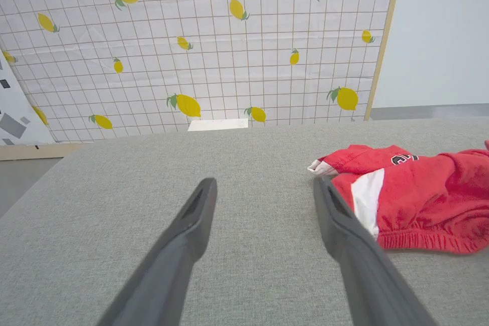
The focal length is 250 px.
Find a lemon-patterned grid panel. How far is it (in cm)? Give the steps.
Pixel: (186, 61)
Edge pixels: (11, 68), (376, 68)
Size in the image = 376 - 11 = 365 px
True size ≈ 126.2 cm
Depth = focal length * true size / size in the image = 250 * 126.2 / 365 = 86.4 cm
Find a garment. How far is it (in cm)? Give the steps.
Pixel: (443, 196)
Edge pixels: (448, 152), (451, 253)
Size in the image = sqrt((451 - 448)^2 + (253 - 152)^2) = 101 px
True size ≈ 9.1 cm
Depth = focal length * true size / size in the image = 250 * 9.1 / 101 = 22.5 cm
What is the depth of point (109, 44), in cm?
77.3
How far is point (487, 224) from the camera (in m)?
0.206
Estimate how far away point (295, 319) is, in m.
0.177
